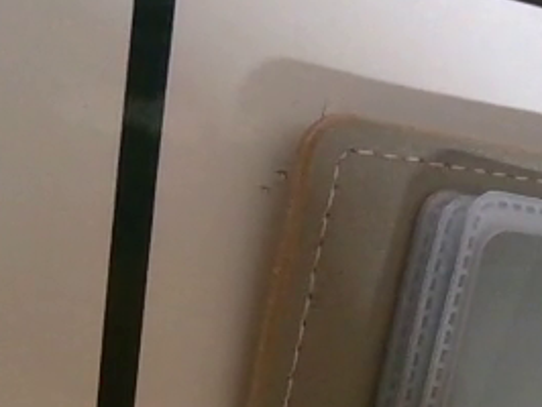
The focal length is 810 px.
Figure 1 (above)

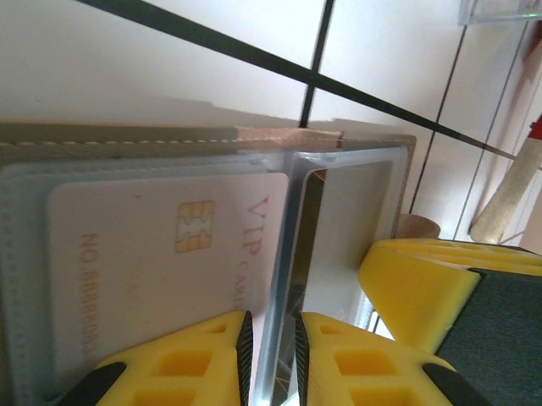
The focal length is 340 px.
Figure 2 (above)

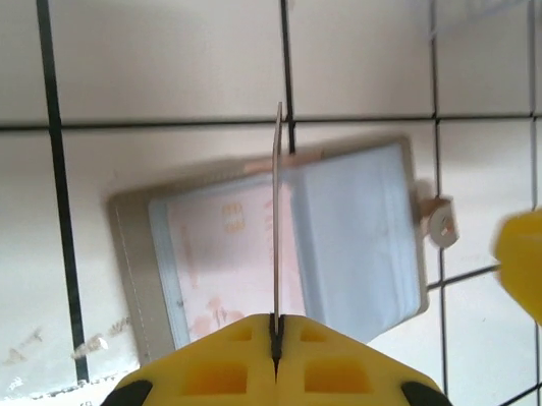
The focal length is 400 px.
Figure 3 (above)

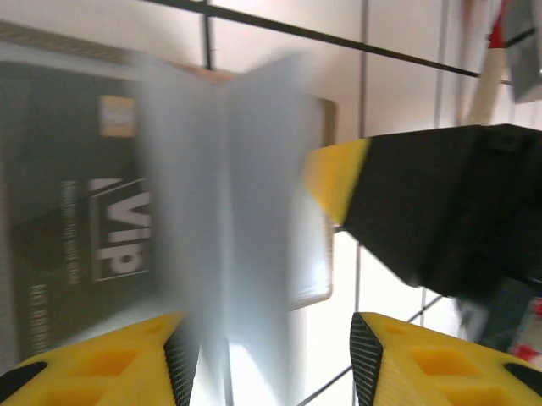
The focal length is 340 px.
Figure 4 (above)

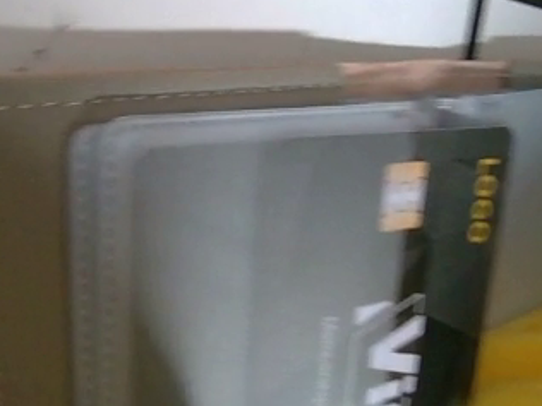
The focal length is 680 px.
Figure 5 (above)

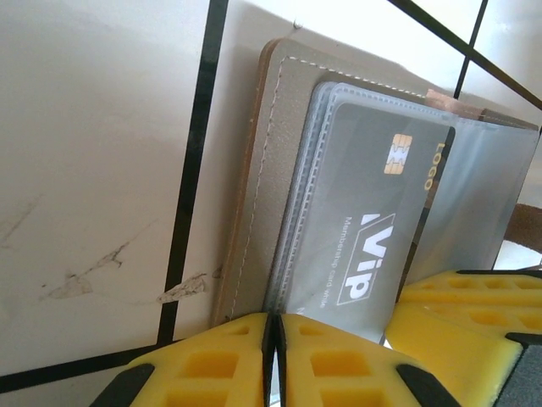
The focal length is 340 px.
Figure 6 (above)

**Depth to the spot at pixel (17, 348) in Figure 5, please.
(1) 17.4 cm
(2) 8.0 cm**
(2)

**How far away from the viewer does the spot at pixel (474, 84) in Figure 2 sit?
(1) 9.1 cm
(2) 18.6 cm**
(2)

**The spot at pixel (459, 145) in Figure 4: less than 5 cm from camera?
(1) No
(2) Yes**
(1)

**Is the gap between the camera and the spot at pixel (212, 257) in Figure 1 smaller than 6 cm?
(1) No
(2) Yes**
(1)

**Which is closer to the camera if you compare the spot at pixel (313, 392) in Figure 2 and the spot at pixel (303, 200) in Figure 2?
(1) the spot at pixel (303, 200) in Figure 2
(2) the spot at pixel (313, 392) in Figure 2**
(2)

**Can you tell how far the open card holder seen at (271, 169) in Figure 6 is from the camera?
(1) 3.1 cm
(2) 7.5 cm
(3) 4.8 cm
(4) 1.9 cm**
(2)

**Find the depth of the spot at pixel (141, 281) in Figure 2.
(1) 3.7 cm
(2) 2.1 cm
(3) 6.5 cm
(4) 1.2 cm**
(3)

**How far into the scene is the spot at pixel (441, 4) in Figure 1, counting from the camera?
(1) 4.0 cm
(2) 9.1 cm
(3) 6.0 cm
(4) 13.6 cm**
(2)

